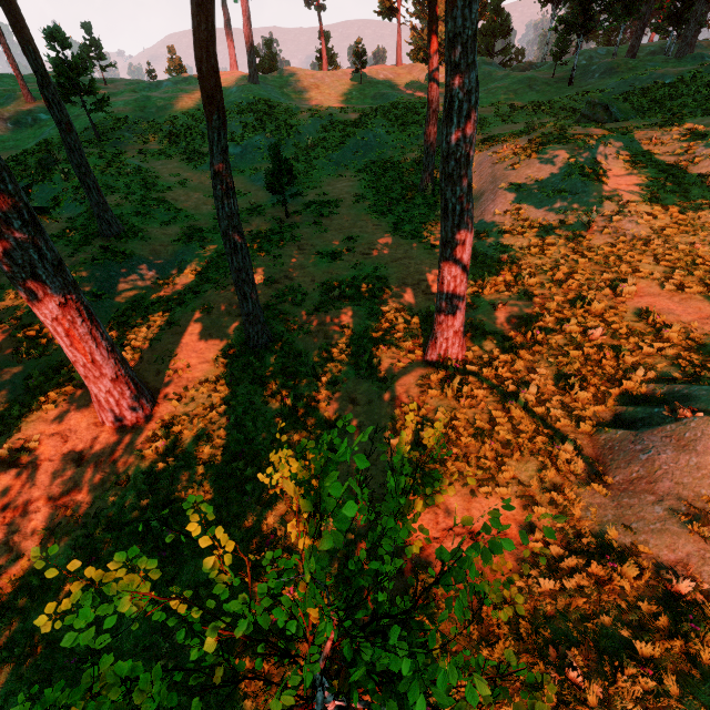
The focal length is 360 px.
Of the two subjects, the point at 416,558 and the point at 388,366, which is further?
the point at 388,366

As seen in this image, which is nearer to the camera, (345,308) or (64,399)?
(64,399)

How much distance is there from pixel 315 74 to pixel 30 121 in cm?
2701

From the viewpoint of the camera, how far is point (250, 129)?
85.1ft

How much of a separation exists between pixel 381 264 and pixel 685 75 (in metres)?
27.8

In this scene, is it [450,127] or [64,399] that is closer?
[450,127]

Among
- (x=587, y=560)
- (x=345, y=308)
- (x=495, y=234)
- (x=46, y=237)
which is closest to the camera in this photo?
(x=587, y=560)

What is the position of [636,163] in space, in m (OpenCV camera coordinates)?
(12.35, -8.41, 15.59)

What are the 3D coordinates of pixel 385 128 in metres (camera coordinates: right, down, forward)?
(2.30, -17.07, 26.72)

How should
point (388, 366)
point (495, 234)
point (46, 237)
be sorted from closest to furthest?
point (46, 237) < point (388, 366) < point (495, 234)

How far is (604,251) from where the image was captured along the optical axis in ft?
40.3

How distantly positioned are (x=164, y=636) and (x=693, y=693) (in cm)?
758

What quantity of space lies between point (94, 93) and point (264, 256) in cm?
2175

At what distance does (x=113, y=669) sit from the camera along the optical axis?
3107 millimetres

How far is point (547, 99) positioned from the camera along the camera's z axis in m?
29.7

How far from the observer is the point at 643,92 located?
77.7 ft

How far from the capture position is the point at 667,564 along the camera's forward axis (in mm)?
5586

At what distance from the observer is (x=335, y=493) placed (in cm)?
222

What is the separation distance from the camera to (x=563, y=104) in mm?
27734

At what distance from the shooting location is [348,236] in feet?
56.1

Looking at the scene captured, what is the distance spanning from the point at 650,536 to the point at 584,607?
166 cm

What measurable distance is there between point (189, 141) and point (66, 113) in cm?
1626

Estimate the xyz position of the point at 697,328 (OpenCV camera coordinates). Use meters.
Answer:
(8.83, -0.67, 9.16)
